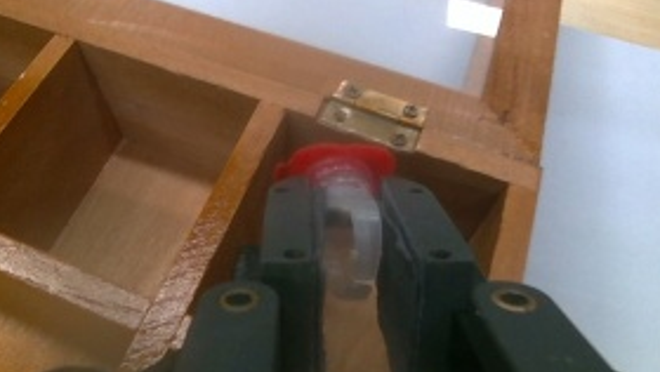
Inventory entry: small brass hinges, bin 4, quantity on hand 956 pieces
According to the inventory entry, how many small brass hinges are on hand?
956 pieces
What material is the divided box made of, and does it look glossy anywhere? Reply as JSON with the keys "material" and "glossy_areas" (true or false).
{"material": "wood", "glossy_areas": true}
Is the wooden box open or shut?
Open
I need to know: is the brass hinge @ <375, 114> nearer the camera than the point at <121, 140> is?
Yes.
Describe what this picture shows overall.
A dark two-fingered gripper holds a small clear plastic item with a red top over a compartment of a wooden box. The box is split into several sections by thin wooden dividers, and a metal hinge is fixed to its edge. Pale surfaces are visible around the box.
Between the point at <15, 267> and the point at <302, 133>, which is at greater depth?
The point at <302, 133>.
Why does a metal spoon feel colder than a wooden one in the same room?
Metal conducts heat away from your hand faster than wood does, so it feels colder even at the same temperature.
